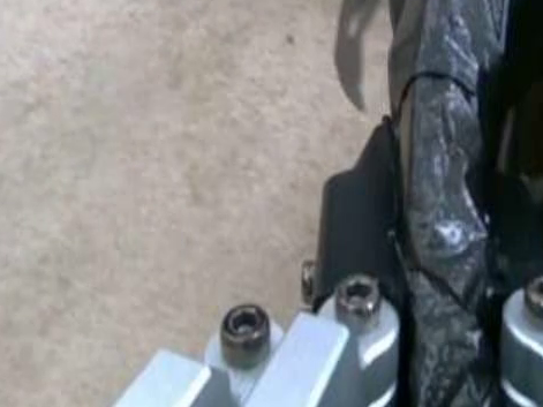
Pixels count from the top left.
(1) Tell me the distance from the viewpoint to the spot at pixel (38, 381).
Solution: About 37.5 cm from the camera.
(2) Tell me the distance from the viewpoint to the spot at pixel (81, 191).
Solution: About 41.5 cm from the camera.
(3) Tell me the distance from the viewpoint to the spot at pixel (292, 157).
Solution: About 40.9 cm from the camera.
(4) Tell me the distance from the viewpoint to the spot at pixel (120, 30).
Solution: About 45.9 cm from the camera.
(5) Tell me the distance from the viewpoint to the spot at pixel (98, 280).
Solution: About 39.3 cm from the camera.
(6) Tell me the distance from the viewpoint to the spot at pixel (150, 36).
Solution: About 45.5 cm from the camera.
